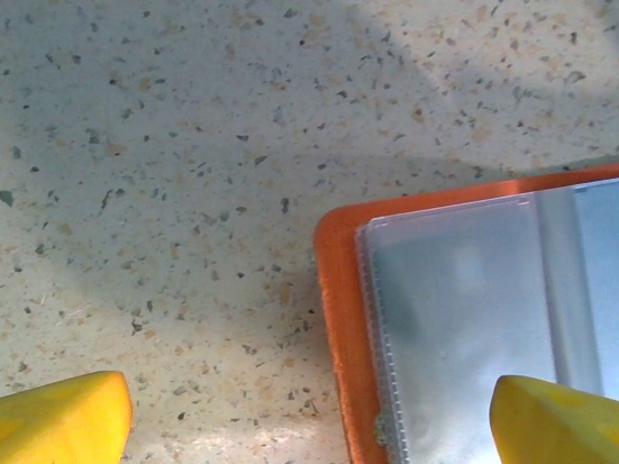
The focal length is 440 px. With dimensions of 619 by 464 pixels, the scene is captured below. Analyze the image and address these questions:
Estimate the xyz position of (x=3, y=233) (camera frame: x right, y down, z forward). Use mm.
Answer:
(-80, 0, 112)

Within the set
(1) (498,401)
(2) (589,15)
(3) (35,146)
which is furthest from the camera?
(2) (589,15)

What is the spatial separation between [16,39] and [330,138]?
8.7 cm

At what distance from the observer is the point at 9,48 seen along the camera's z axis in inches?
4.41

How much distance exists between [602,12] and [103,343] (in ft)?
0.585

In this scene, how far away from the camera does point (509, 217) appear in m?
0.112

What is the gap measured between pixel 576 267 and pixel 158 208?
0.383 ft

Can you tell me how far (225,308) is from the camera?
0.121 m

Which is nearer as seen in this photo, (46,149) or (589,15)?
(46,149)

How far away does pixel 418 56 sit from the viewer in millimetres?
129

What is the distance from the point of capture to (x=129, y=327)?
0.117m

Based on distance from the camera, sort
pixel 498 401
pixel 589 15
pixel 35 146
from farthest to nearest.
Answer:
pixel 589 15
pixel 35 146
pixel 498 401

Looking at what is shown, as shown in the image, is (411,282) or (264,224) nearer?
(411,282)

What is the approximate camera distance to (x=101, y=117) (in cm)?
11.5

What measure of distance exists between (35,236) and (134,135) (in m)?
0.037

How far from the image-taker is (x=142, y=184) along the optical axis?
11.7cm

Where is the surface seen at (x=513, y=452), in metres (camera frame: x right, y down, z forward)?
(0.040, 0.043, 0.085)

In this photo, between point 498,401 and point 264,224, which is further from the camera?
point 264,224

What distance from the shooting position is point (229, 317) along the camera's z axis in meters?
0.121

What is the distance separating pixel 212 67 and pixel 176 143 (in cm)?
2.3

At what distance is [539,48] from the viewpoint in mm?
135

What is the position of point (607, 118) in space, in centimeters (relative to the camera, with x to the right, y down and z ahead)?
(9.4, -3.6, 13.8)
